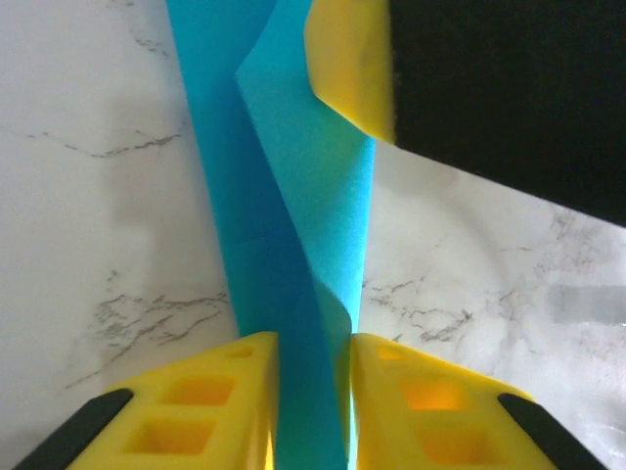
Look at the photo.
1. Could you estimate how far pixel (540, 335) is from the camera? Measure in cm.
Estimated at 17.2 centimeters.
2. Is pixel (402, 284) more remote from the camera than pixel (613, 246)? Reply YES or NO.
NO
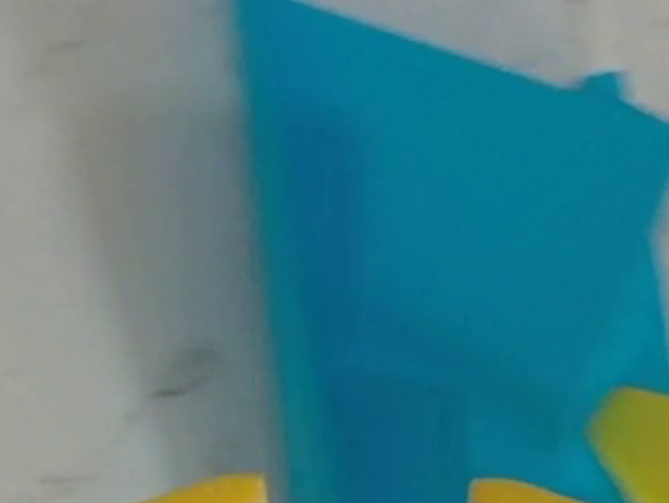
3. Could you estimate how far pixel (369, 212) is from the camera? Measure in cm.
Estimated at 15.7 centimeters.
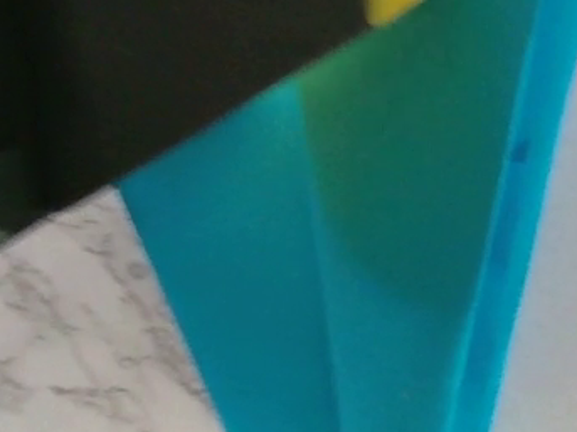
4. Could you estimate how far pixel (342, 284) is from the camera? Measure in cm.
Estimated at 11.2 centimeters.
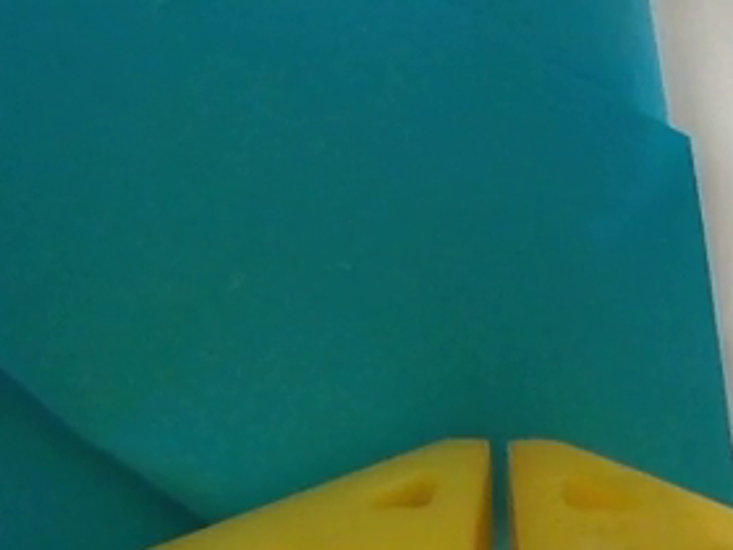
5. Could you estimate how far pixel (498, 527) is from the camera? Measure in cm.
Estimated at 9.2 centimeters.
